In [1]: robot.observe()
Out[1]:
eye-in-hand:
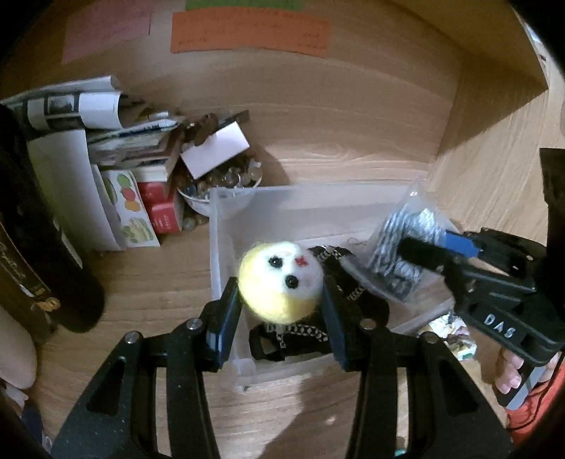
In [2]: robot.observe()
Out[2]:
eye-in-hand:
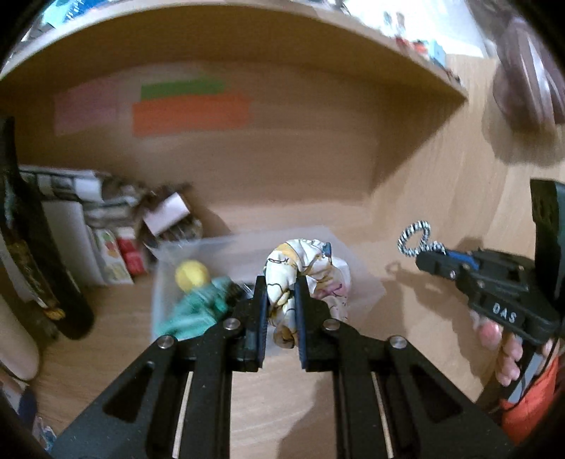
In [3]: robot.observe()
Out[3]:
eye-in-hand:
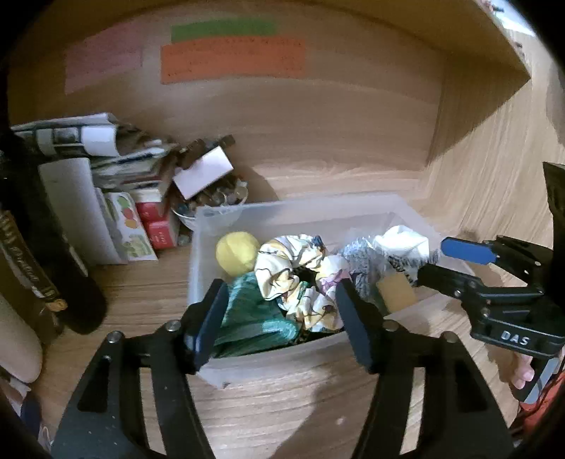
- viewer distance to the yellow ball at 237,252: 21.5cm.
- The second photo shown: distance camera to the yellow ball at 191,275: 26.8cm.
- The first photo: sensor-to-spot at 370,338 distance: 7.2cm.
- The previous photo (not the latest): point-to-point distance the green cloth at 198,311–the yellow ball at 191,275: 9.2cm.
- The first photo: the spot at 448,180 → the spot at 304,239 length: 37.6cm.
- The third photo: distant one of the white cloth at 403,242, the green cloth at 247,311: The white cloth.
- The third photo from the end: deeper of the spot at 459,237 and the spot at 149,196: The spot at 149,196.
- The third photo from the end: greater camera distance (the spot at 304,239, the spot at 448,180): The spot at 448,180.
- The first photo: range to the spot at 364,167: 37.4cm.
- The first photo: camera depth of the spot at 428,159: 39.4cm.
